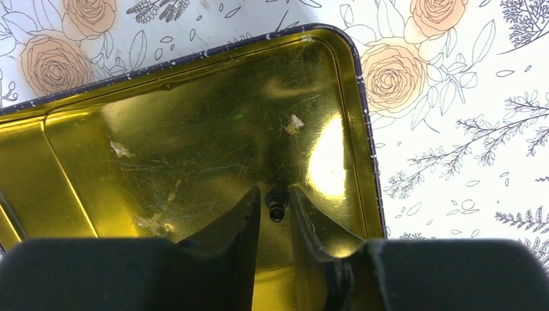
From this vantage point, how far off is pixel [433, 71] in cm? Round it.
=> 15 cm
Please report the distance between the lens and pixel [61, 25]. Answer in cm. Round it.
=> 15 cm
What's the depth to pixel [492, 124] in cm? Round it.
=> 15 cm
